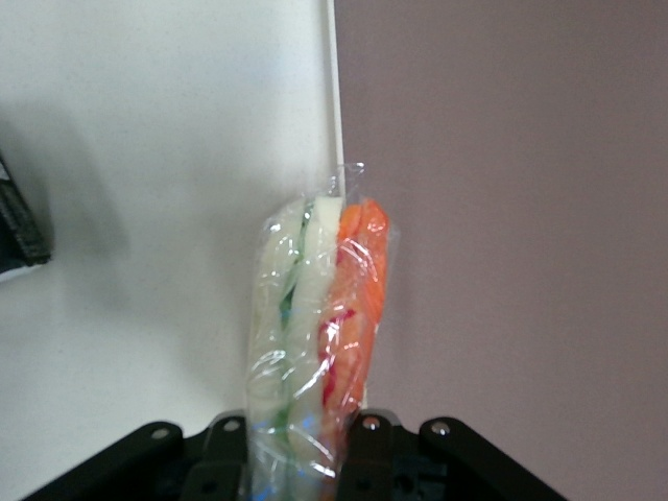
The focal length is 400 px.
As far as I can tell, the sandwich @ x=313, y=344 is 4.9in from the camera.
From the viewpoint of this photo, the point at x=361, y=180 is 8.5in away.
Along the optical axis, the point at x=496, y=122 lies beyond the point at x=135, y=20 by 1.8in.
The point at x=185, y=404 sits 7.8in from the camera.
